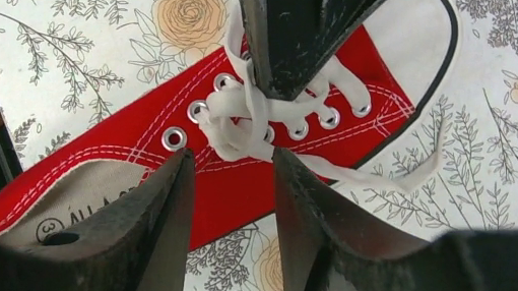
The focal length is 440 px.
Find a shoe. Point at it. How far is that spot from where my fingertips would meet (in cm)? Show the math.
Where the fingertips would meet: pixel (232, 158), depth ~ 14.9 cm
Shoe: pixel (207, 114), depth ~ 17.5 cm
Forward = object depth - fingertip depth = 17.5 - 14.9 = 2.6 cm
Right of the fingertips ~ -1.0 cm
Down from the fingertips ~ -1.4 cm
Total distance = sqrt(forward**2 + right**2 + down**2) = sqrt(2.6**2 + (-1.0)**2 + (-1.4)**2) = 3.1 cm
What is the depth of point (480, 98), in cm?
24.5
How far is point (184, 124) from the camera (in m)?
0.177
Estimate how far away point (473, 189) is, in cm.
23.7
